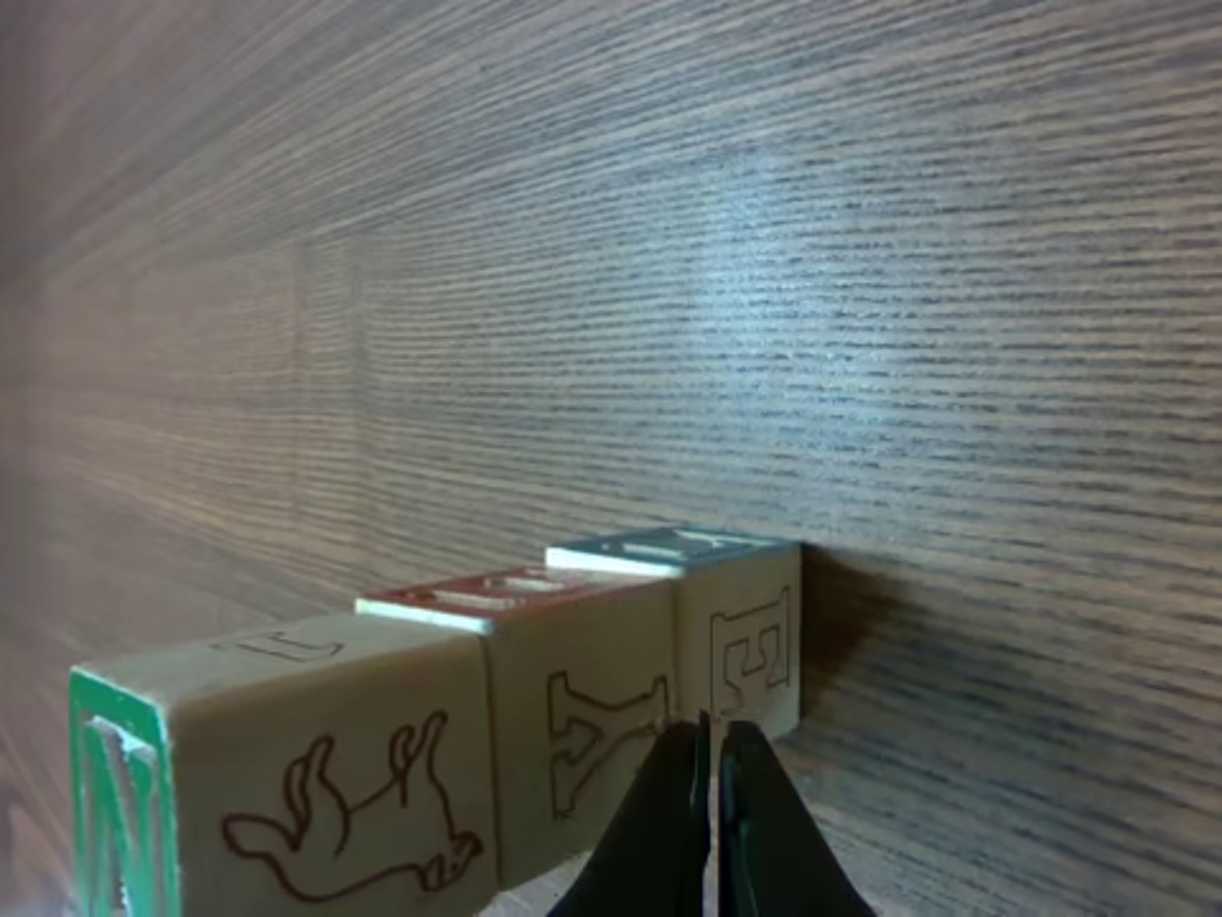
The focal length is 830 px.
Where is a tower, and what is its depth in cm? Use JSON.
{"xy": [469, 727], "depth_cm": 8.3}
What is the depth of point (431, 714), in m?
0.08
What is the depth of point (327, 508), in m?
0.24
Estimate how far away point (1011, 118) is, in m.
0.12
